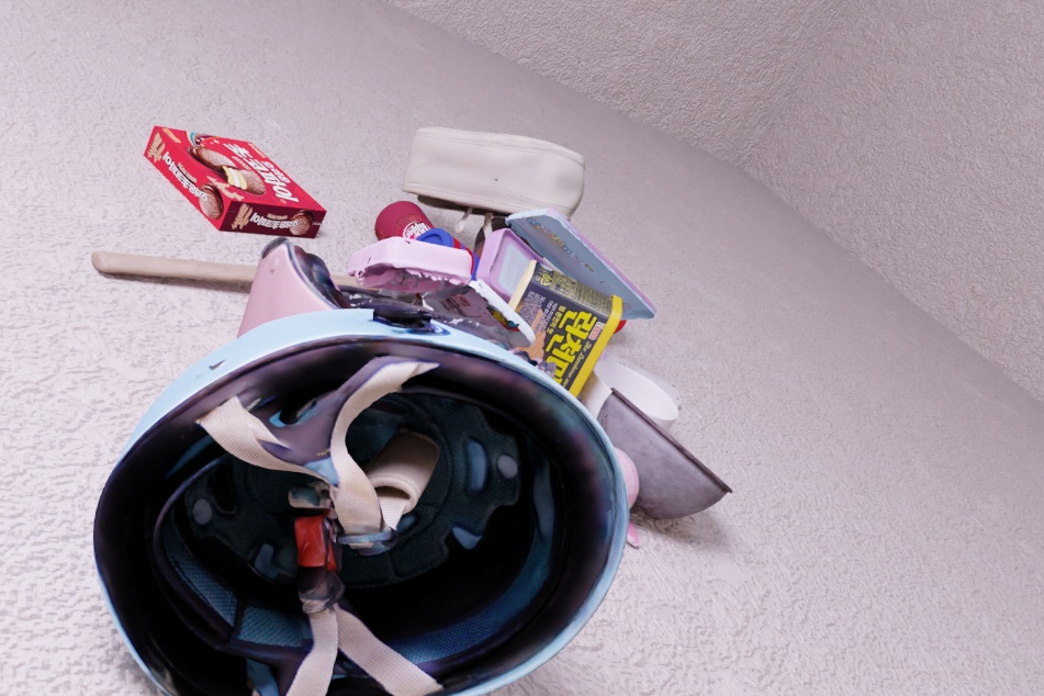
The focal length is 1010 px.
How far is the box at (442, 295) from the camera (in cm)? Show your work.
Edges: (350, 258), (534, 333)
Real size ≈ 17.4 cm
Size in pixels = √((534 − 350)² + (333 − 258)²) = 199 px
Depth = focal length × real size / size in pixels = 1010 × 17.4 / 199 = 88.3 cm
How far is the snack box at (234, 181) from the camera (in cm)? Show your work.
Edges: (153, 127), (317, 234)
Real size ≈ 21.3 cm
Size in pixels = √((317 − 153)² + (234 − 127)²) = 196 px
Depth = focal length × real size / size in pixels = 1010 × 21.3 / 196 = 109.8 cm
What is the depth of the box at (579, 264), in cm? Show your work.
Edges: (477, 277), (653, 306)
Real size ≈ 19.6 cm
Size in pixels = √((653 − 477)² + (306 − 277)²) = 178 px
Depth = focal length × real size / size in pixels = 1010 × 19.6 / 178 = 111.2 cm
